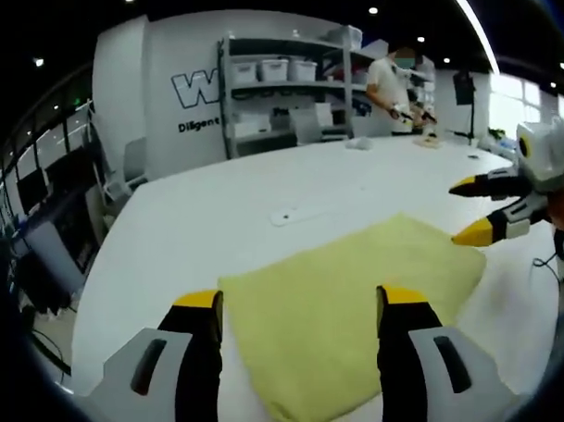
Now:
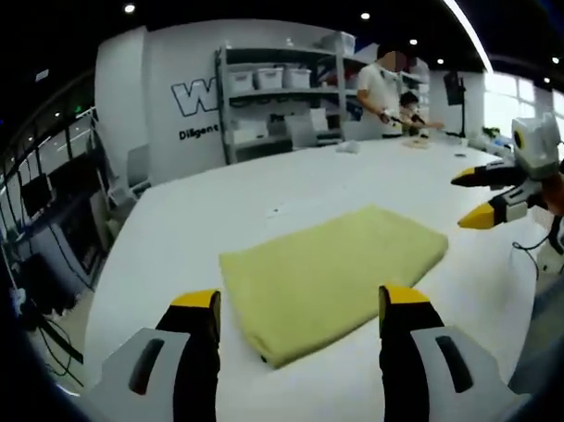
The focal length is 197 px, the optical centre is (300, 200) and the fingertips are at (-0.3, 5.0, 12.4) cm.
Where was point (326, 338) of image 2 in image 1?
[349, 405]
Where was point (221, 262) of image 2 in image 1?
[221, 285]
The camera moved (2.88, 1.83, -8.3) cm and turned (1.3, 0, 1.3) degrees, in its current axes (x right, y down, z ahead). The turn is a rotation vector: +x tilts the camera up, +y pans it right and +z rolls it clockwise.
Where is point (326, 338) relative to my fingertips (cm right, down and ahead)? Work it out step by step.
Match in image 1: (349, 405)
Lens distortion: too large to triangulate
Estimated depth ≈ 18.2 cm
Right of the camera ≈ 2.9 cm
Down from the camera ≈ 15.7 cm
Offset = (right, down, depth) - fingertips = (2.9, 15.7, 18.2) - (-0.3, 5.0, 12.4) = (3.2, 10.7, 5.8) cm
If I closed now, would that point be between the fingertips? no
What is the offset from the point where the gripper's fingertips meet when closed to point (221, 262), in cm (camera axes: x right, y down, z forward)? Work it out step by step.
Match in image 1: (221, 285)
Lens distortion: too large to triangulate
Estimated depth ≈ 31.0 cm
Right of the camera ≈ -13.6 cm
Down from the camera ≈ 10.8 cm
Offset = (right, down, depth) - fingertips = (-13.6, 10.8, 31.0) - (-0.3, 5.0, 12.4) = (-13.3, 5.8, 18.6) cm
If I closed now, would that point be between the fingertips? no
